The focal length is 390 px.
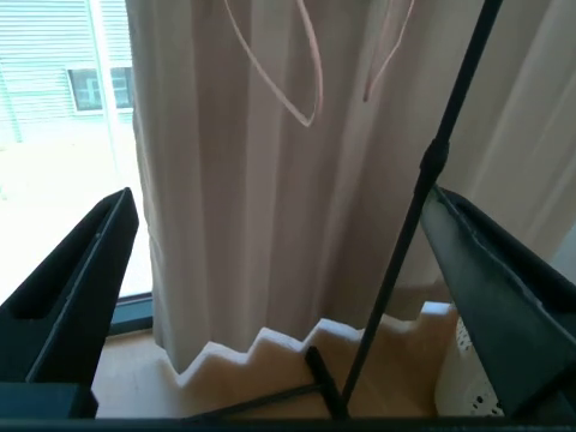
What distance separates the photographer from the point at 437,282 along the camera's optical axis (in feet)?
4.580

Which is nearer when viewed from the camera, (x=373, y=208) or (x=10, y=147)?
(x=10, y=147)

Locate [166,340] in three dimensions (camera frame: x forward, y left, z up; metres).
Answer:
(1.051, 0.333, -0.339)

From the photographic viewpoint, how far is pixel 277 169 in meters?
0.896

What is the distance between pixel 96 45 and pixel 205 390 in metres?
0.940

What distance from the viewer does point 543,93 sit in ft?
3.186

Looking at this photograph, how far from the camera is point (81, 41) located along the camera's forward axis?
0.771 meters

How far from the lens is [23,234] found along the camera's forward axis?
0.990m

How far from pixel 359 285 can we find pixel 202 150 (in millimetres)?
682

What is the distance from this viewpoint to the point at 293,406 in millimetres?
1125

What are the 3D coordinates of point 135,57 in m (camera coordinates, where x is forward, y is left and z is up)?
(0.604, 0.242, 0.252)

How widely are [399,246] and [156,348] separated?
84.8 cm

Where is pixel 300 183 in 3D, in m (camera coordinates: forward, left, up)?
(0.920, -0.027, 0.077)

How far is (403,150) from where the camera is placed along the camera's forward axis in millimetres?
946

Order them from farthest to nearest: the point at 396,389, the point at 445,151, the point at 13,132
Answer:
the point at 396,389
the point at 13,132
the point at 445,151

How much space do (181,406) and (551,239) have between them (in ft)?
4.430

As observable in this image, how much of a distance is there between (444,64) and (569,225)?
3.070 feet

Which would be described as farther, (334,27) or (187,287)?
(187,287)

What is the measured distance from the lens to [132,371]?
1128 mm

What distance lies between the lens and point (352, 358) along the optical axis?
4.221 ft

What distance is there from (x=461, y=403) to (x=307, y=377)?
0.415 m

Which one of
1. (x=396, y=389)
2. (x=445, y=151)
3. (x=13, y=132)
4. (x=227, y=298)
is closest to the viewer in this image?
(x=445, y=151)

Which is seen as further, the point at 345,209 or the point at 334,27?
the point at 345,209
